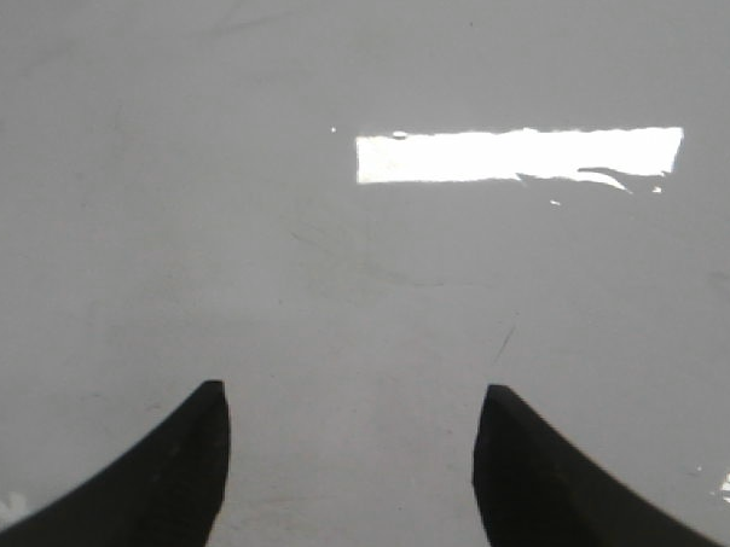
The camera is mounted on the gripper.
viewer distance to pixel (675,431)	8.8 inches.
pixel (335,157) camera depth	9.3 inches.
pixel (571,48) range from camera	10.1 inches.
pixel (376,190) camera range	9.3 inches.
